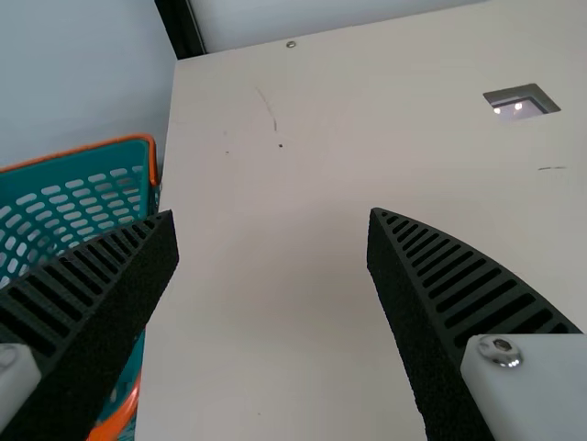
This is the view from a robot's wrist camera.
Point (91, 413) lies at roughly 8.1 cm from the camera.
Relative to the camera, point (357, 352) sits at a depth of 24.8 cm.
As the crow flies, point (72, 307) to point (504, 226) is 30.9 cm.
